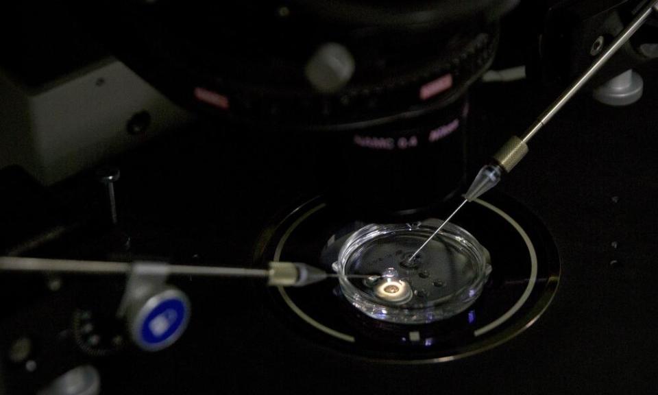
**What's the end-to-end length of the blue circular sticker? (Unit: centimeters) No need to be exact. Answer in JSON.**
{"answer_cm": 2}

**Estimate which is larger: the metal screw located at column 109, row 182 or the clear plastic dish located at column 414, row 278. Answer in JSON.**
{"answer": "clear plastic dish"}

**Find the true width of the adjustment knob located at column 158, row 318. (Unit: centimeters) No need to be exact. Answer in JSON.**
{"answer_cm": 2}

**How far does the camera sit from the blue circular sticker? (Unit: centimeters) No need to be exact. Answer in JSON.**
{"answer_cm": 44}

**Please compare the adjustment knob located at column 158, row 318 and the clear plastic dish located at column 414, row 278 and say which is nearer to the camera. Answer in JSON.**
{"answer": "adjustment knob"}

